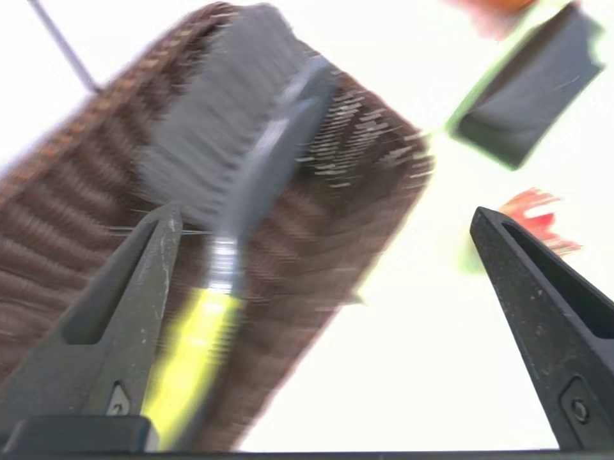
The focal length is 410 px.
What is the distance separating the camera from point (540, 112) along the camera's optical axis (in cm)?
36.9

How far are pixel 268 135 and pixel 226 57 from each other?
0.195 ft

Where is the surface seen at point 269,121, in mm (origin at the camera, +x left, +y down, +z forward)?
(25, -73, 277)

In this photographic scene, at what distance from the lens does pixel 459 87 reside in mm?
412

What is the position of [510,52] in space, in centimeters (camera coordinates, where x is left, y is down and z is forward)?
(-20.3, -17.8, 41.7)

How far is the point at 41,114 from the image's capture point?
1.216 ft

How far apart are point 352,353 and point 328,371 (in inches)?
0.91

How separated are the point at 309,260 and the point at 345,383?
10.1cm

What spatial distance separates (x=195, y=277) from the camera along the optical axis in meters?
0.323

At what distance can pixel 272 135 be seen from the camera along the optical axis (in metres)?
0.272

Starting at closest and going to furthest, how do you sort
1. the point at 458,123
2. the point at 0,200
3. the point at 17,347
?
the point at 0,200 → the point at 17,347 → the point at 458,123

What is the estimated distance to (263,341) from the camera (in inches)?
10.09

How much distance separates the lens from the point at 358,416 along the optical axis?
1.013 ft

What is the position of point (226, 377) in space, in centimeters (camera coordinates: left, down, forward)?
(5.2, 9.4, 26.0)

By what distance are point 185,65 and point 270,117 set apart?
0.068 metres

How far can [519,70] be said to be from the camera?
1.234 ft

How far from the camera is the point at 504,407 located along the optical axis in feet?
1.040

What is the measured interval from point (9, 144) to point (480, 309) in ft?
1.419

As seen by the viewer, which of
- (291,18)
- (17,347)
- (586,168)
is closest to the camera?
(17,347)

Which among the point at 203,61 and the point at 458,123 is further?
the point at 458,123

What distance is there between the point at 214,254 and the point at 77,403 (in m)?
0.195

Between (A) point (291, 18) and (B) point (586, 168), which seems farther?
(A) point (291, 18)

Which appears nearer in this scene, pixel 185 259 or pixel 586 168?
pixel 185 259
